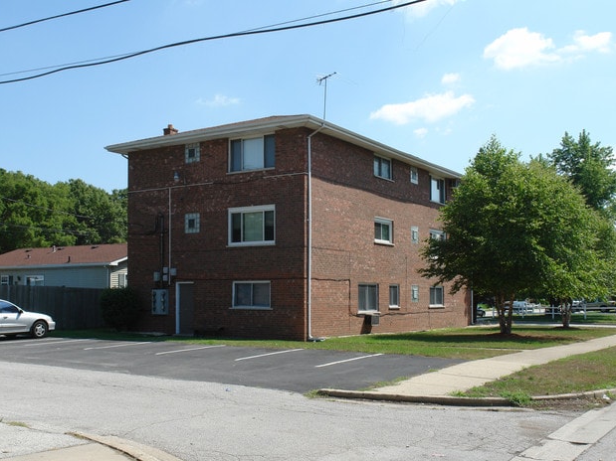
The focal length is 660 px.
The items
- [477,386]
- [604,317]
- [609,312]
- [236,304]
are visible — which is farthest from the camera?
[609,312]

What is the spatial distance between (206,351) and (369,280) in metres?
9.55

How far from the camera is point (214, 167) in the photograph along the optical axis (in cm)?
2491

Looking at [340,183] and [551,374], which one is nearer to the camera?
[551,374]

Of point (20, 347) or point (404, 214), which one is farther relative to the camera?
point (404, 214)

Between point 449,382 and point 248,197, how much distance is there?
42.6 feet

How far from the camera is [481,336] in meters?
24.9

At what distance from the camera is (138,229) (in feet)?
88.0

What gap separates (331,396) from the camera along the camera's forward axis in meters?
11.6

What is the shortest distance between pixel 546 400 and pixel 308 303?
12.2 m

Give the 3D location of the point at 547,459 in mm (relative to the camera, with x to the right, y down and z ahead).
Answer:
(2635, 2520, 7215)

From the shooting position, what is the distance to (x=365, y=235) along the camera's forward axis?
26.2 metres

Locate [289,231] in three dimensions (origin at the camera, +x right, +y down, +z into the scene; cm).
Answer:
(-66, 5, 2300)

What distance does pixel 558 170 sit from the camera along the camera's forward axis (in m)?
51.2

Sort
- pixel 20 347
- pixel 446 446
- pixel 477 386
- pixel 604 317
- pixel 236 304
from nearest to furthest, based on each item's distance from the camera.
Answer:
1. pixel 446 446
2. pixel 477 386
3. pixel 20 347
4. pixel 236 304
5. pixel 604 317

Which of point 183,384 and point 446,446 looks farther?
point 183,384

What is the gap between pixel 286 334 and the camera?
74.5ft

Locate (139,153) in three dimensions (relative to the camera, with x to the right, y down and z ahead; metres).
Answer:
(-6.95, -3.19, 27.09)

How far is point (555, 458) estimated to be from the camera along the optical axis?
7.28 m

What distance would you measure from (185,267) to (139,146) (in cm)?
540

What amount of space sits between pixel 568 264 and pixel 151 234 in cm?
1582

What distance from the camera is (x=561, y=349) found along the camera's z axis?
19367mm

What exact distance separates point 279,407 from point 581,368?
7838 mm
